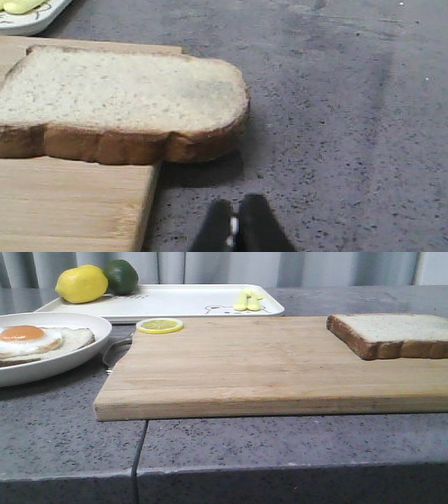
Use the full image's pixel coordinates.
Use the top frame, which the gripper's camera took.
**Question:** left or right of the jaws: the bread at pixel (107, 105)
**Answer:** Left

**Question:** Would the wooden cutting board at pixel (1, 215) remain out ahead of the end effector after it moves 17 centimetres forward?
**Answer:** No

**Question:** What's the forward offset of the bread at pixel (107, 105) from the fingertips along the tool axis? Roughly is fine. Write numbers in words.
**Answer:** Seventeen centimetres

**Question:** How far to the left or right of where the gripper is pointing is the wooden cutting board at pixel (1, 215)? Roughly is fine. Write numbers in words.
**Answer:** Left by ten centimetres

